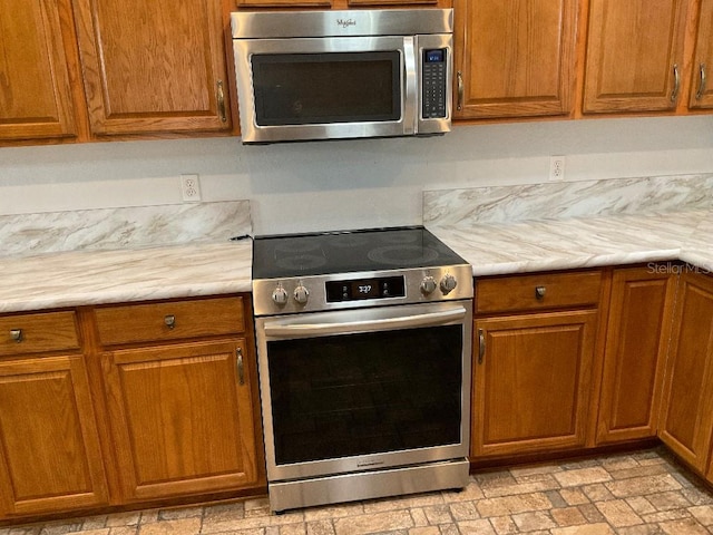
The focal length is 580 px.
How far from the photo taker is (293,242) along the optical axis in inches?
90.9

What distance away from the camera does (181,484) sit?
6.68 ft

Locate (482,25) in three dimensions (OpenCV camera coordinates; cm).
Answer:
(43, -83, 200)

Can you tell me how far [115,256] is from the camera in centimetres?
217

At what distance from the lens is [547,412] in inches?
85.2

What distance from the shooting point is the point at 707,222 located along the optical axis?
241 centimetres

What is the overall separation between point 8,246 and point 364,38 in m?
1.55

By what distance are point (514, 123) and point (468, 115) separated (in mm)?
299

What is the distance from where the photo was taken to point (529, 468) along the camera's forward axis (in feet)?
7.51

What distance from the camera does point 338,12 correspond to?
72.2 inches

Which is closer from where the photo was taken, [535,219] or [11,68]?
[11,68]

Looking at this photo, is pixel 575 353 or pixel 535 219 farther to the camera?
pixel 535 219

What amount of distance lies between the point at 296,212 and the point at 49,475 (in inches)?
50.5

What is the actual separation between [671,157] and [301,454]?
2.02 metres

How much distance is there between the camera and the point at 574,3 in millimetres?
2023

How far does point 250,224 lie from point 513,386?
1.19 m

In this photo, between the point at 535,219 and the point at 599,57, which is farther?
the point at 535,219

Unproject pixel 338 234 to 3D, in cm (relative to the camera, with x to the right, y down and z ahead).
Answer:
(-8, -14, 241)

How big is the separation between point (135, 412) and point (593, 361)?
161 centimetres

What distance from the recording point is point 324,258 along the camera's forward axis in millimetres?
2068

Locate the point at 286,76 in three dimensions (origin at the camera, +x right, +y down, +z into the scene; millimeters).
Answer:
(-222, -610, 1866)
